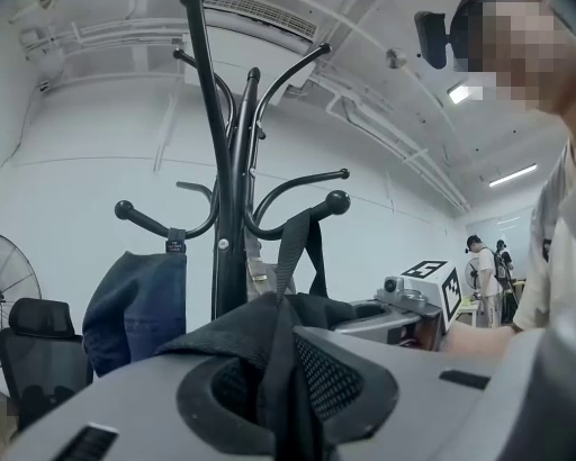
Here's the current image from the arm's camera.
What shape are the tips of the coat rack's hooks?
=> The tips of the hooks are rounded, like balls.
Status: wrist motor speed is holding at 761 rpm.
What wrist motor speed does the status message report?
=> 761 rpm
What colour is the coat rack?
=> Black
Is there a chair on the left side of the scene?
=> Yes, there is.
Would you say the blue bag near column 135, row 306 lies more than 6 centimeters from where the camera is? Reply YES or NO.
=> YES
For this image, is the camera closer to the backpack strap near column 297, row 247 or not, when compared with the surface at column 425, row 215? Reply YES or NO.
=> YES
